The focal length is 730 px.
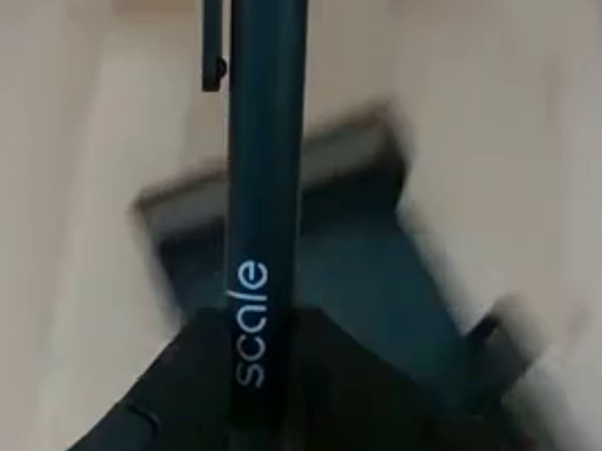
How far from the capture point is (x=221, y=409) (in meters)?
0.073

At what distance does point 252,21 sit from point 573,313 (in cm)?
24.7

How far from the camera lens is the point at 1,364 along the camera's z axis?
0.281 m

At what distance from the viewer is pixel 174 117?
33.4cm

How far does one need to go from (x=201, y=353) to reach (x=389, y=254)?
8.88 inches

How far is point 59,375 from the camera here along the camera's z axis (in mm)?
280

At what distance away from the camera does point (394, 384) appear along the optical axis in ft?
0.265

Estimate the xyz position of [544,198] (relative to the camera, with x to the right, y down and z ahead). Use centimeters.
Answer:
(9.8, -1.1, 32.4)

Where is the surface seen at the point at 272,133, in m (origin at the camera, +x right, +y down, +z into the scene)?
(-0.004, -0.012, 0.093)

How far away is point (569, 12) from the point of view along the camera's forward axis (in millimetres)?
367

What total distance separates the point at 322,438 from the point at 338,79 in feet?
0.932

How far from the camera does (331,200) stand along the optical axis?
31.5cm

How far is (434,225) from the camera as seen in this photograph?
31.7cm

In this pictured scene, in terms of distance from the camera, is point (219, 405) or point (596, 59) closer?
point (219, 405)

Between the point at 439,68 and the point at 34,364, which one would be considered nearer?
the point at 34,364

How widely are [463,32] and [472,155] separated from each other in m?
0.067

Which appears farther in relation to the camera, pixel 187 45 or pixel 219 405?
pixel 187 45
